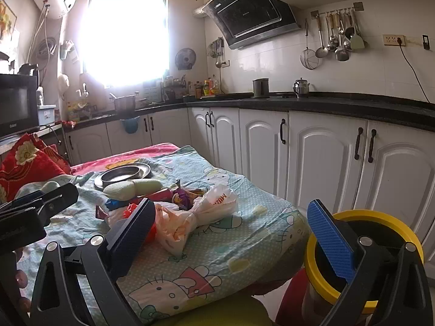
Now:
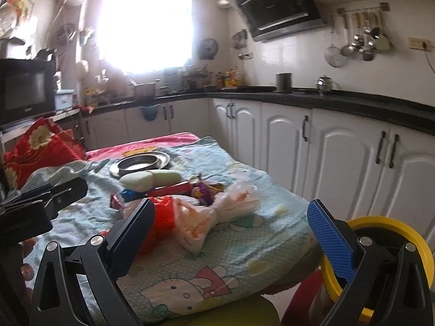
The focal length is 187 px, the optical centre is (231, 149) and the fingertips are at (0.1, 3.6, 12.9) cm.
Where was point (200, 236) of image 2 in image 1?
[181, 238]
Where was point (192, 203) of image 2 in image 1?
[172, 208]
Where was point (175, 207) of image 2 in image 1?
[156, 213]
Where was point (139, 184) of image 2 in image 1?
[122, 193]
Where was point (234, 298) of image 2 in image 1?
[219, 296]
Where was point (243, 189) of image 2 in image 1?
[220, 192]
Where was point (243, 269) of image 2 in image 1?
[224, 267]
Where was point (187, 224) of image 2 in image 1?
[167, 228]
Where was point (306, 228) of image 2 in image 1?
[284, 225]
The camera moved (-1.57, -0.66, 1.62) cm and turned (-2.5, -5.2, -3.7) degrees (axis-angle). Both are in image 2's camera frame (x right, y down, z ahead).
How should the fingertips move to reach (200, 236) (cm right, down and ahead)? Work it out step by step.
Same point in image 1: (181, 238)
Lens distortion: too large to triangulate
Depth ≈ 23.0 cm
Right of the camera ≈ -4.2 cm
Down from the camera ≈ 11.8 cm
From the fingertips = (right, down, depth) - fingertips = (-4.2, 11.8, 23.0) - (0.1, 3.6, 12.9) = (-4.3, 8.2, 10.1) cm
Between the fingers? no
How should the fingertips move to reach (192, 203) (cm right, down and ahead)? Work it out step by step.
Same point in image 1: (172, 208)
Lens distortion: small
Without the rotation = (172, 208) rotated by (2.5, 5.2, 3.7) degrees = (188, 195)
Parallax in y = 195 - 203 = -8 px, too small to triangulate
Depth ≈ 31.9 cm
Right of the camera ≈ -7.0 cm
Down from the camera ≈ 9.6 cm
From the fingertips = (right, down, depth) - fingertips = (-7.0, 9.6, 31.9) - (0.1, 3.6, 12.9) = (-7.1, 6.0, 19.0) cm
Between the fingers? no
